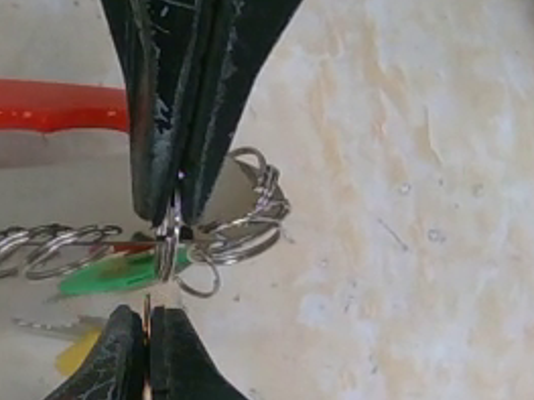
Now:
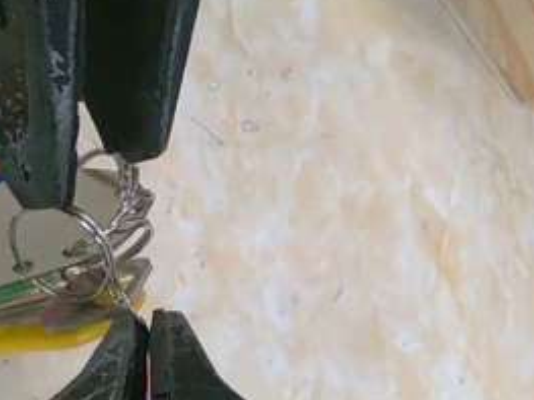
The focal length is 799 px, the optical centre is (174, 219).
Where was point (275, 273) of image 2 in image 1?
[448, 392]
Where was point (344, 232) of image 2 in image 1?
[525, 362]
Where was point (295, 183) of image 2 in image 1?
[477, 302]
